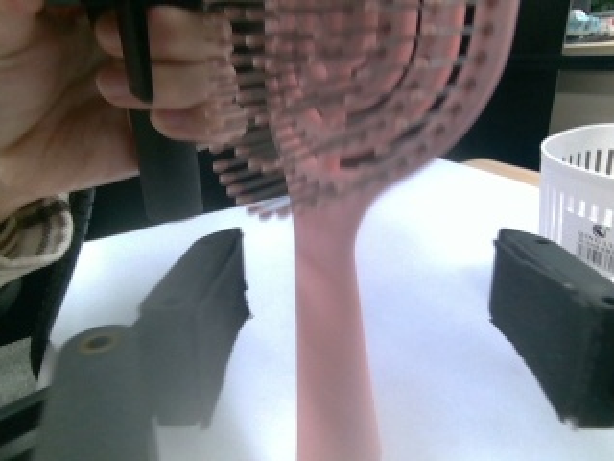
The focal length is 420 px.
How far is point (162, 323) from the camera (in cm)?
7.0
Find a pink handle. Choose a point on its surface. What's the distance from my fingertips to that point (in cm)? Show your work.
Where the fingertips would meet: pixel (364, 254), depth ≈ 11.2 cm
Pink handle: pixel (332, 325), depth ≈ 12.0 cm
Forward = object depth - fingertip depth = 12.0 - 11.2 = 0.8 cm
Right of the fingertips ≈ -0.8 cm
Down from the fingertips ≈ 2.1 cm
Distance = √(forward² + right² + down²) = √(0.8² + (-0.8)² + 2.1²) = 2.4 cm
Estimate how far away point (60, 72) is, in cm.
15.7
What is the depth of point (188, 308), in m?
0.072
